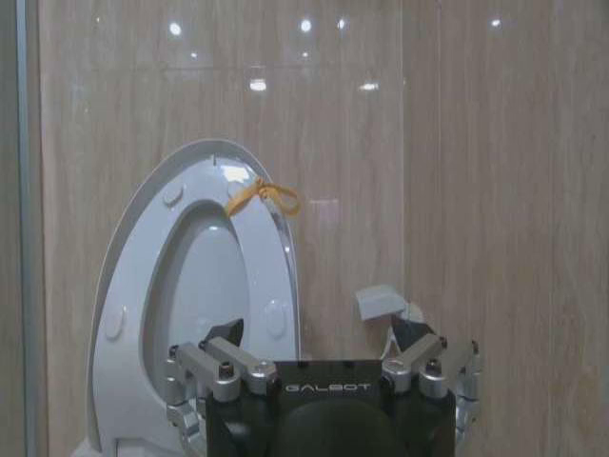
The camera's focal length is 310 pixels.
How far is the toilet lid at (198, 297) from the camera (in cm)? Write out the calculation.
Actual size ≈ 38.8 cm
Opposite edges: (96, 297), (296, 297)
Size in pixels = 296 − 96 = 200 px
Distance from the camera = focal length × actual size ÷ size in pixels = 310 × 38.8 ÷ 200 = 60.1 cm
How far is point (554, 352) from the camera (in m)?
0.345
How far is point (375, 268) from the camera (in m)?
0.906
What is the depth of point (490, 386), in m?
0.469
